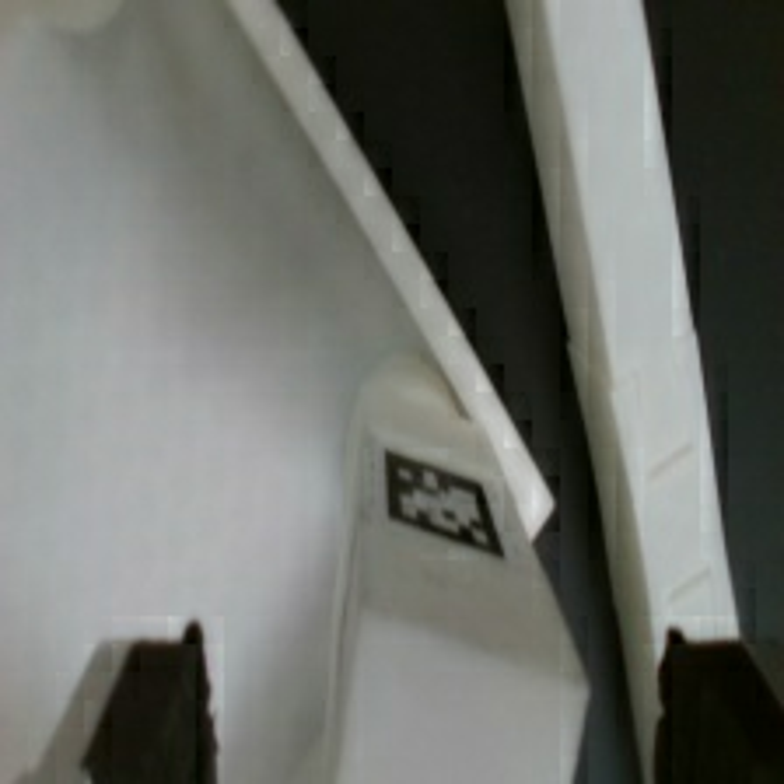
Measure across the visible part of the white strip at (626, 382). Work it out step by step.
True size ≈ 3.3 cm
Edges: (577, 391), (701, 369)
Size in pixels = √((701 − 577)² + (391 − 369)²) = 126 px
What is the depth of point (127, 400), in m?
0.153
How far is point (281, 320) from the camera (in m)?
0.152
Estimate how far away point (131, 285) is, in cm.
14.8
